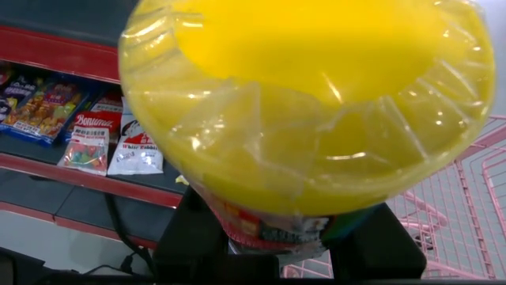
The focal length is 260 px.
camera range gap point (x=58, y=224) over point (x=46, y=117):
32.2 centimeters
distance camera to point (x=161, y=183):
64.6 centimeters
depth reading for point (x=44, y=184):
104.8 centimeters
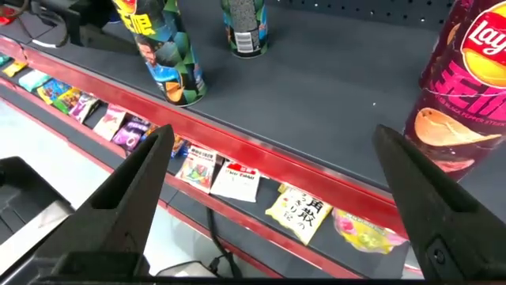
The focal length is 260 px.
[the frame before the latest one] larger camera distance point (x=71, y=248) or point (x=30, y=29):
point (x=71, y=248)
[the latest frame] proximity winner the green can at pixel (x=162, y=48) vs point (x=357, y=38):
the green can at pixel (x=162, y=48)
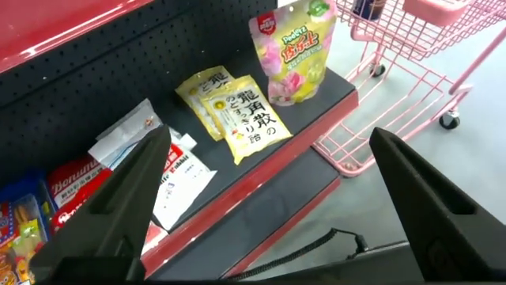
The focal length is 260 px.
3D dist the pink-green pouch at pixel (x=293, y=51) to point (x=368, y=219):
74.3 centimeters
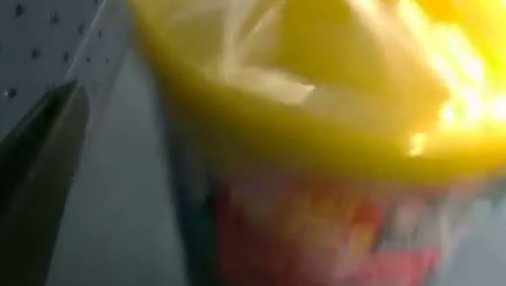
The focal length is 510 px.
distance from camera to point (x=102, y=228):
28.0 centimeters
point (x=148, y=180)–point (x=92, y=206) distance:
3.5 centimeters
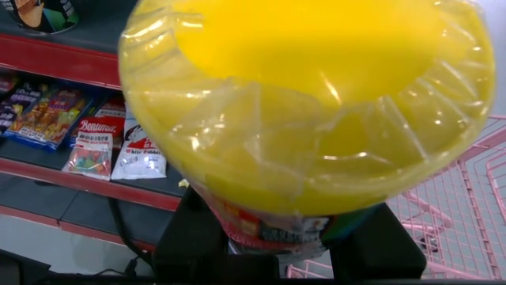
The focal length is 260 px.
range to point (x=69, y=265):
98.4 centimeters
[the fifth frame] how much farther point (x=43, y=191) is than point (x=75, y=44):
75.5 centimeters
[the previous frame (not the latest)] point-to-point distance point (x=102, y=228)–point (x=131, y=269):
3.1 centimeters
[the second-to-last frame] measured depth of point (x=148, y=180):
30.2 centimeters
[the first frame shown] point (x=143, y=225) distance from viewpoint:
98.6 centimeters
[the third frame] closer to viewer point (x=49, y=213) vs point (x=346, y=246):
point (x=49, y=213)
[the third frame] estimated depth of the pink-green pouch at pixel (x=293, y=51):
49.8 centimeters
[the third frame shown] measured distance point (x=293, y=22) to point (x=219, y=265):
71.4 centimeters
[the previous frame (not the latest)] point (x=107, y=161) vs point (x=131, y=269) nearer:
point (x=131, y=269)
